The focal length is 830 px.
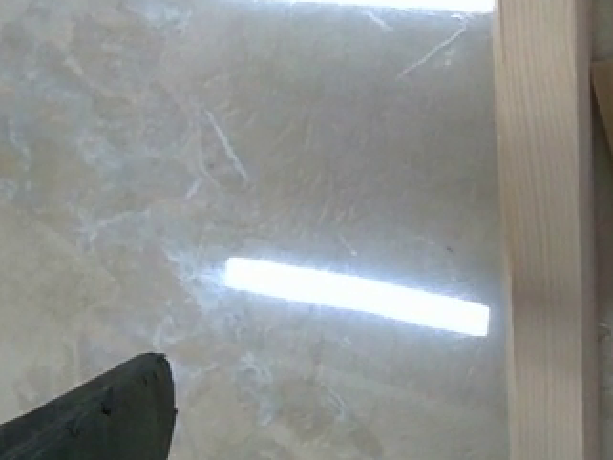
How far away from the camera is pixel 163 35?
0.214 metres

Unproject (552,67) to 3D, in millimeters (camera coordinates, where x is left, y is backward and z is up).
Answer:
(-49, -161, 32)

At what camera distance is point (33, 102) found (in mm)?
240

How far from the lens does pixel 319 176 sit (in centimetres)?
20.3

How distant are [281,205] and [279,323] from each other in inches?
1.27

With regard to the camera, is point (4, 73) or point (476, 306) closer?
point (476, 306)

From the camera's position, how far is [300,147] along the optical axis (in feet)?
0.666

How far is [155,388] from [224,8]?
0.102 m

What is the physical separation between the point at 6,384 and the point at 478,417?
15.7 centimetres

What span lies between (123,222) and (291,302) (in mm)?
54

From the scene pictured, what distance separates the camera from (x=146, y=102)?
22.2 cm

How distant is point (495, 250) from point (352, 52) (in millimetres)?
56

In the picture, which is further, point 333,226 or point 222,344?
point 222,344

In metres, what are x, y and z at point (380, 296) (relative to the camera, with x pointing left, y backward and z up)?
(-0.019, -0.203, -0.016)

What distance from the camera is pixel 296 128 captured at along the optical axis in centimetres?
20.2

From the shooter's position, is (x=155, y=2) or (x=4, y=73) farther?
(x=4, y=73)

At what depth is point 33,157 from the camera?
0.805 feet

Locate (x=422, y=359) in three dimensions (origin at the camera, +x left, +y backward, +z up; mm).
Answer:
(-29, -202, -32)

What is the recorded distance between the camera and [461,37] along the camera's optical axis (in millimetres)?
177

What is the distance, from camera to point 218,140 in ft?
0.702

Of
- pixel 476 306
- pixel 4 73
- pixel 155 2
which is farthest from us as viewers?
pixel 4 73

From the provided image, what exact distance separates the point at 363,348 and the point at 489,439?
3.8cm

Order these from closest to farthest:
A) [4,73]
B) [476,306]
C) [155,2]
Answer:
[476,306] → [155,2] → [4,73]
